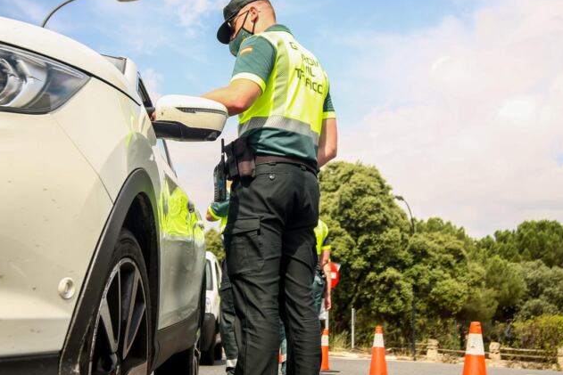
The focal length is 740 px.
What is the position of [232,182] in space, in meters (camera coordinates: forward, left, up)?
(3.55, 0.23, 0.03)

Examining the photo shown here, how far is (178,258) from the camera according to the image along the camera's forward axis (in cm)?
322

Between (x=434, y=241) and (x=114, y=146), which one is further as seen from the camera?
(x=434, y=241)

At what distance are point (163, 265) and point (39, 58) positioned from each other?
1169 mm

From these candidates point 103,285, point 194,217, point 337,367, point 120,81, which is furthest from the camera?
point 337,367

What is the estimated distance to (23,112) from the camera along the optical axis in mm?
1656

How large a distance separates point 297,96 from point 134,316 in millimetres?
1577

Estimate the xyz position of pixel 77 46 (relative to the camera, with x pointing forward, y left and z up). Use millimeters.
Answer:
(2084, 573, 395)

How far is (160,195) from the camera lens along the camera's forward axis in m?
2.69

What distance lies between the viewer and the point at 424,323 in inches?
1524

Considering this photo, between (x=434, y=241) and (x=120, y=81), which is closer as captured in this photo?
(x=120, y=81)

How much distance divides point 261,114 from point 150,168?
1.15 metres

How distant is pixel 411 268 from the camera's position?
36217 millimetres

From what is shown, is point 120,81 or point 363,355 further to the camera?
point 363,355

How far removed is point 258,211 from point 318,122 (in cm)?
68

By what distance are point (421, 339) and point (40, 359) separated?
3852cm

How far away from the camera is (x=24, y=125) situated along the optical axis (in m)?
1.64

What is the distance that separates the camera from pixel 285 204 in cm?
336

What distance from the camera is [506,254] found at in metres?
63.5

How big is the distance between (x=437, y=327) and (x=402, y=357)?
12.4 metres

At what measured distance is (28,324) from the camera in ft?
5.13

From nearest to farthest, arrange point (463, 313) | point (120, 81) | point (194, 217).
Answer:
point (120, 81) → point (194, 217) → point (463, 313)

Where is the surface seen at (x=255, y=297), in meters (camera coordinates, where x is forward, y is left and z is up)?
(3.27, 0.11, -0.48)
